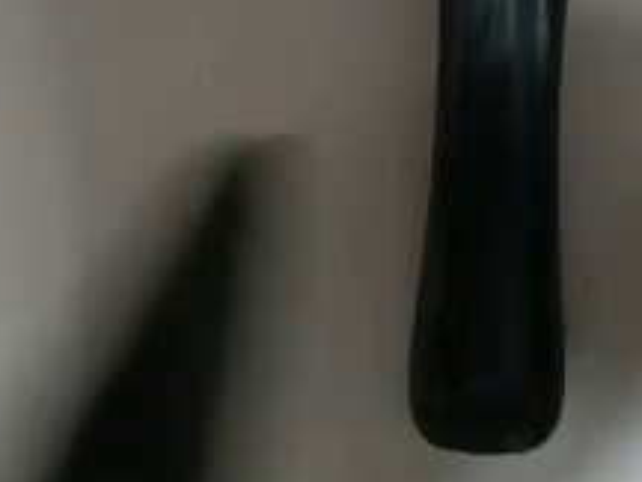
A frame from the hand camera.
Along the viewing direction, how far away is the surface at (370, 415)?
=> About 6.2 inches.
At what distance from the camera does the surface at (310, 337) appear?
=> About 6.1 inches.
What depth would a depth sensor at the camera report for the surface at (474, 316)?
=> About 5.1 inches.
